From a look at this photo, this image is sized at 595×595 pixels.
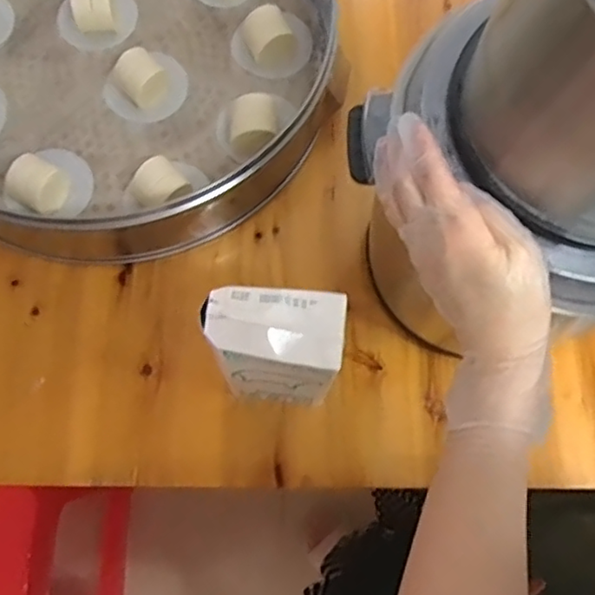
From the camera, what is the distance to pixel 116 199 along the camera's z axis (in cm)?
67.9

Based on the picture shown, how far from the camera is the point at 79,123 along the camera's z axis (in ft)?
2.339

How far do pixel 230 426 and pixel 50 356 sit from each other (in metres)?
0.200

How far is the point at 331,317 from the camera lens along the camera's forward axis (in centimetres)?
46.7

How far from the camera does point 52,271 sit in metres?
0.663

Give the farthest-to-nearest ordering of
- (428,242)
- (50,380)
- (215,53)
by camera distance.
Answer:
(215,53), (50,380), (428,242)

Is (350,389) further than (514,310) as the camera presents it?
Yes

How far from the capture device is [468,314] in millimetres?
372

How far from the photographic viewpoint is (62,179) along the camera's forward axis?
26.03 inches

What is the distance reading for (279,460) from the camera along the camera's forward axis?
635mm

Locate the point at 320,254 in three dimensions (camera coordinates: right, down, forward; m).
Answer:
(0.025, -0.047, 0.686)

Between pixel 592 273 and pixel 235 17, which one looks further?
pixel 235 17

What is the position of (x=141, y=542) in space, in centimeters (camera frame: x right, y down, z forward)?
(-30.0, 47.2, 121.8)

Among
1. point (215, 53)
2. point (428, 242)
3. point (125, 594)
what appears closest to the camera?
point (428, 242)

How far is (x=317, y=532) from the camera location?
1.285 meters

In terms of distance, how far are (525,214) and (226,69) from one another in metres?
0.465

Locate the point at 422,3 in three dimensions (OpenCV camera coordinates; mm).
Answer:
(161, -378, 793)

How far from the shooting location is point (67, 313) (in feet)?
2.157

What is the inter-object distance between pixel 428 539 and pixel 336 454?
0.976 ft

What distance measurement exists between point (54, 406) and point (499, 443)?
45.4cm

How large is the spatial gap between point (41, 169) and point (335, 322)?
0.387m

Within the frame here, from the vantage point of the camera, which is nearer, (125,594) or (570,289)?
(570,289)

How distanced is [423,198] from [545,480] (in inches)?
15.21
